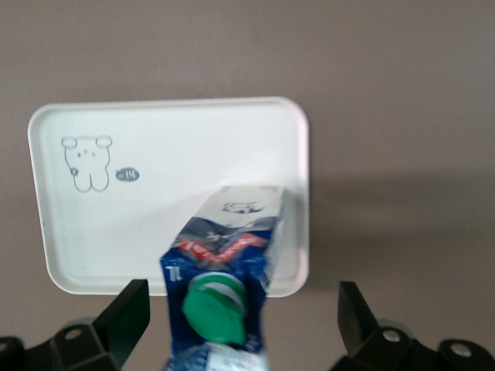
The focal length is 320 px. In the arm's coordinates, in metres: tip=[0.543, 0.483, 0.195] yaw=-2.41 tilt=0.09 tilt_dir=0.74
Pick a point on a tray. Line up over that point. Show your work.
Tray: pixel (166, 155)
Spot straight below the gripper: (248, 286)
Gap right in the picture ≈ -0.115 m
Gap up in the picture ≈ 0.058 m
Picture right, in the arm's axes = (cos(yaw), sin(yaw)) = (cos(-2.41), sin(-2.41)) = (-0.744, -0.668)
Picture up, in the arm's axes = (-sin(yaw), cos(yaw)) = (0.668, -0.744)
Move = gap right × picture right + gap up × picture up = -0.115 × (-0.744, -0.668) + 0.058 × (0.668, -0.744) = (0.124, 0.034) m
Goal = tip + move = (0.543, 0.483) + (0.124, 0.034) = (0.667, 0.517) m
Distance to move = √(0.124² + 0.034²) = 0.129 m
Lined up before the move (within 0.02 m)? 0.129 ≥ 0.02, so no
